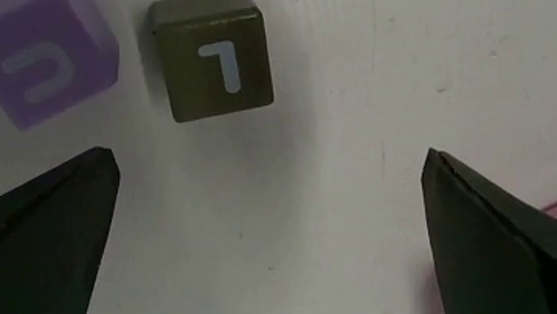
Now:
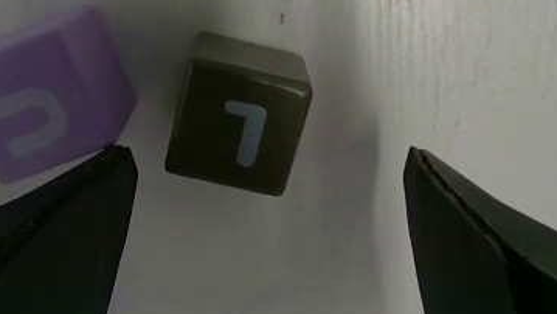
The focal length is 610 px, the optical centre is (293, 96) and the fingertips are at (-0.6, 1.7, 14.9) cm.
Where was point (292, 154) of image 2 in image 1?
[268, 69]
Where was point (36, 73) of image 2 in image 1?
[42, 29]
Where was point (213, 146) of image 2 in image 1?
[201, 88]
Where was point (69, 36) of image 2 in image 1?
out of view
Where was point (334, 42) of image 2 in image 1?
out of view
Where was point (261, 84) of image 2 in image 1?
[220, 24]
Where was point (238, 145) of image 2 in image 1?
[222, 77]
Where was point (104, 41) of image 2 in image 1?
out of view
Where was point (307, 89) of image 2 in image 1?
[257, 12]
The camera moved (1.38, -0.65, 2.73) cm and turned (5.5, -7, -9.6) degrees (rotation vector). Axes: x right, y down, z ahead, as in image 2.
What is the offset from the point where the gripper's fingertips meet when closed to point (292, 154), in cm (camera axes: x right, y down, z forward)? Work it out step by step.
Match in image 1: (268, 69)
Lens distortion: small
With the camera's turn undone = (268, 69) rotated by (-5.5, 7, 9.6) degrees = (342, 130)
Parallax in x = 342 - 292 = 50 px
Pixels from centre = 342 - 293 = 49 px
Depth = (focal length * move right - pixels from centre * move ahead) / parallax = (610 * 1.38 - 49 * 2.73) / 50 = (841.8 - 133.77) / 50 = 708.03 / 50 = 14.2 cm
Right of the camera = (x - centre x) * depth / focal length = (292 - 293) * 14.2 / 610 = 0.0 cm
Down from the camera = (y - centre y) * depth / focal length = (154 - 96) * 14.2 / 610 = 1.4 cm
From the fingertips = (right, down, depth) - fingertips = (0.0, 1.4, 14.2) - (-0.6, 1.7, 14.9) = (0.6, -0.3, -0.7) cm
Between the fingers? yes
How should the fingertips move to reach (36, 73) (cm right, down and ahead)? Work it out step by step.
Match in image 1: (42, 29)
Lens distortion: small
With the camera's turn undone = (42, 29) rotated by (-5.5, 7, 9.6) degrees = (136, 56)
Parallax in x = 136 - 36 = 100 px
Pixels from centre = 136 - 293 = -157 px
Depth = (focal length * move right - pixels from centre * move ahead) / parallax = (610 * 1.38 - (-157) * 2.73) / 100 = (841.8 - (-428.61)) / 100 = 1270.41 / 100 = 12.7 cm
Right of the camera = (x - centre x) * depth / focal length = (36 - 293) * 12.7 / 610 = -5.4 cm
Down from the camera = (y - centre y) * depth / focal length = (73 - 96) * 12.7 / 610 = -0.5 cm
From the fingertips = (right, down, depth) - fingertips = (-5.4, -0.5, 12.7) - (-0.6, 1.7, 14.9) = (-4.8, -2.2, -2.2) cm
Between the fingers? no
